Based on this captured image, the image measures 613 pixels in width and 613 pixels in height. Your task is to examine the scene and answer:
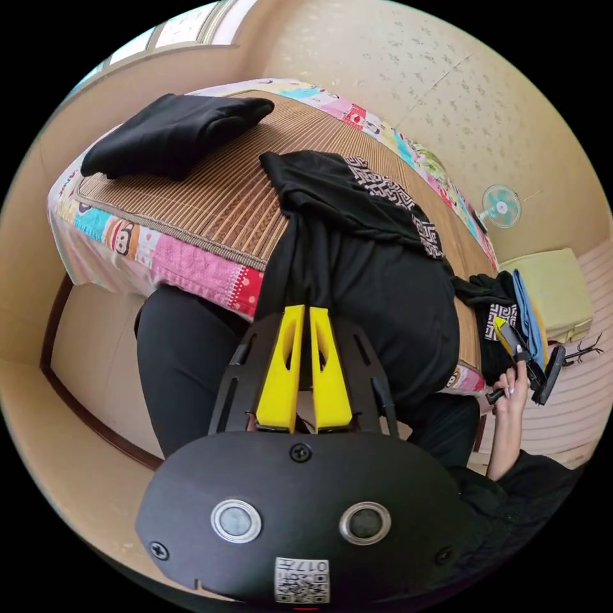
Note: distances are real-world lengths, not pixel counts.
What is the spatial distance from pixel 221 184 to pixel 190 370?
10.26 inches

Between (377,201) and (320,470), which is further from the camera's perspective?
(377,201)

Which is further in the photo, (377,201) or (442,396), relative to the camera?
(442,396)

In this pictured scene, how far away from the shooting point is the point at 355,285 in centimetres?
25.1

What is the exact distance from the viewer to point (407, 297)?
0.28 m

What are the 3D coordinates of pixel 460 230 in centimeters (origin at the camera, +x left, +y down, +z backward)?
(-73.7, -39.8, -62.7)

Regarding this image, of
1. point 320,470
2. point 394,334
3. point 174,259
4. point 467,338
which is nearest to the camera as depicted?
point 320,470

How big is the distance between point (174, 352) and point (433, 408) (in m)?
0.64

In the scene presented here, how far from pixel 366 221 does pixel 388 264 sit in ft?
0.27

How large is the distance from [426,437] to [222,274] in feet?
2.01

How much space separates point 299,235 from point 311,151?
9.50 inches

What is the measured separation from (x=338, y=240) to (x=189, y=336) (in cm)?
23.4

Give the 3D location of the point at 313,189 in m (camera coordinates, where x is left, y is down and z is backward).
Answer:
(-0.009, -0.196, -0.249)

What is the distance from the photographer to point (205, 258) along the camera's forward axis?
0.19 meters

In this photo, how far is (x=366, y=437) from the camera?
0.05 metres

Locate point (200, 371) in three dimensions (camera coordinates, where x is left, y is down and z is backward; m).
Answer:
(0.108, 0.059, -0.157)

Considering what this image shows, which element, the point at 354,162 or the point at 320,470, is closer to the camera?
the point at 320,470

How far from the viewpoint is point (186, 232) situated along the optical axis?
0.18m

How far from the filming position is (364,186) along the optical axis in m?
0.29

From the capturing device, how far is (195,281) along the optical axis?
7.43 inches

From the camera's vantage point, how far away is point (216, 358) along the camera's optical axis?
0.17m

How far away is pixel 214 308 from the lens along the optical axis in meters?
0.21

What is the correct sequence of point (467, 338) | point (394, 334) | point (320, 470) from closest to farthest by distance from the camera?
point (320, 470)
point (394, 334)
point (467, 338)
